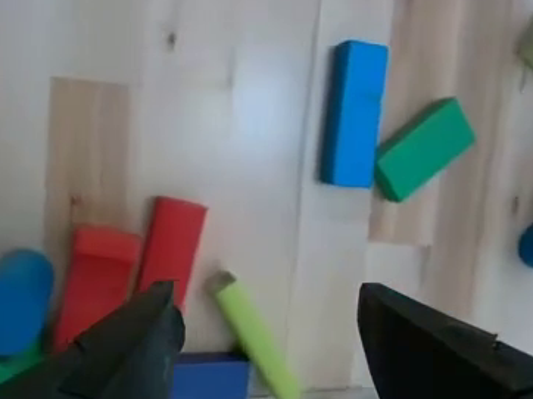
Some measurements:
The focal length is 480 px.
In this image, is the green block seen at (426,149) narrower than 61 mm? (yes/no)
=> Yes.
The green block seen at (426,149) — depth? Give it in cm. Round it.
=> 26 cm from the camera.
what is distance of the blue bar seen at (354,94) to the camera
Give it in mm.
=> I'd estimate 246 mm.
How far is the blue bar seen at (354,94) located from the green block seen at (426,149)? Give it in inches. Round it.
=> About 2 in.
